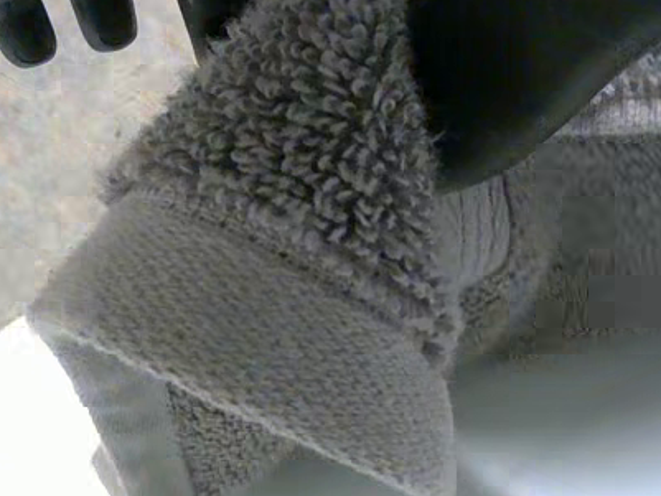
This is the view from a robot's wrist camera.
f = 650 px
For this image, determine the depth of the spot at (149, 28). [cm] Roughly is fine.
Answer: About 63 centimetres
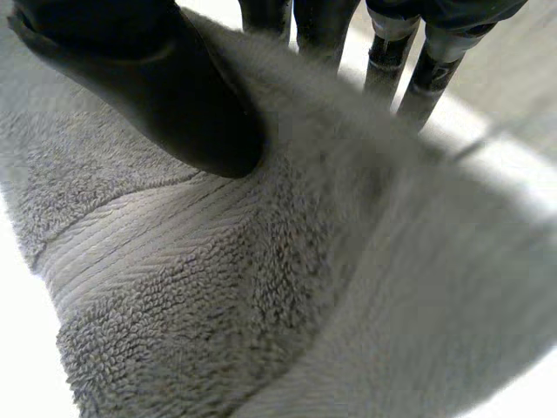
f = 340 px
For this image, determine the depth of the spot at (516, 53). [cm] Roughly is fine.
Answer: About 54 centimetres
